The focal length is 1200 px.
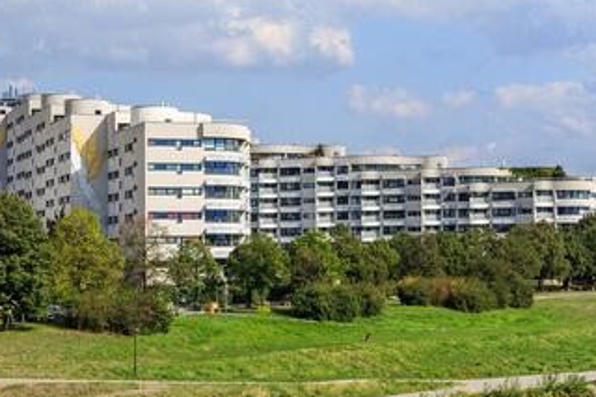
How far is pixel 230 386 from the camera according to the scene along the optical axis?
79187 millimetres

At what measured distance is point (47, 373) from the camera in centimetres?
8096

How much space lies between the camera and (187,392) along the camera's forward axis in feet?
250

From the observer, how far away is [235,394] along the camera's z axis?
77.5 m

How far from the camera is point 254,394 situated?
77598mm
